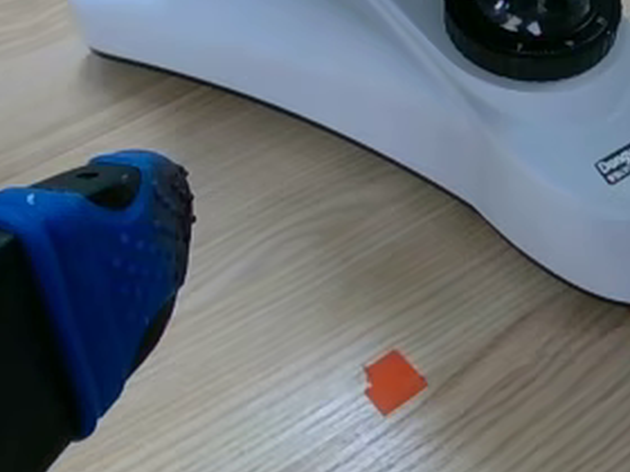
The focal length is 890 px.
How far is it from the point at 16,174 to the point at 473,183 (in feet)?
0.640

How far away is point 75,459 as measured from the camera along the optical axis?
319mm

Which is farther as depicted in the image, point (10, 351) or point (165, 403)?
point (165, 403)

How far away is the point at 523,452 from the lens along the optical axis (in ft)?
0.981

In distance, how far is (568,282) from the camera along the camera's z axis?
1.042 ft

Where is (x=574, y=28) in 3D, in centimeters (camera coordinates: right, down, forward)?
(9.0, -7.2, 29.5)

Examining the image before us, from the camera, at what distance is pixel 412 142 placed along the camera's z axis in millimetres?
337

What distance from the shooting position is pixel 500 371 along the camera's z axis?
31.7 cm

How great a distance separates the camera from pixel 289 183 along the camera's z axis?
1.235 ft

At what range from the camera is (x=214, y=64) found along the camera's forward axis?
377mm

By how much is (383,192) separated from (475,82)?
0.262 ft

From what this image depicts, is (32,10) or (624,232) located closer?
(624,232)

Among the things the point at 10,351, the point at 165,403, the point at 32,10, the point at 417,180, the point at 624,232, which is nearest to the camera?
the point at 10,351

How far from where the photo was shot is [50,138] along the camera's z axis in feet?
1.327

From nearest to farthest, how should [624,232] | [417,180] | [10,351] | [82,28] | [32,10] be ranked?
[10,351] < [624,232] < [417,180] < [82,28] < [32,10]

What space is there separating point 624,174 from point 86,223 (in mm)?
236

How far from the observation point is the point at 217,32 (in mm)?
368

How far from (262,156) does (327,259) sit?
0.061m

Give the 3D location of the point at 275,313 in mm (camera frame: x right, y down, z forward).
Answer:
(-14, 29, 342)

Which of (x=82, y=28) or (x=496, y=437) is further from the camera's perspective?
(x=82, y=28)

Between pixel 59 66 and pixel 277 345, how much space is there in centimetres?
18.4

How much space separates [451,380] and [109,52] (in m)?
0.217

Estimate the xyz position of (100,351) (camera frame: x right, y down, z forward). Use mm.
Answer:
(-23, 13, 102)
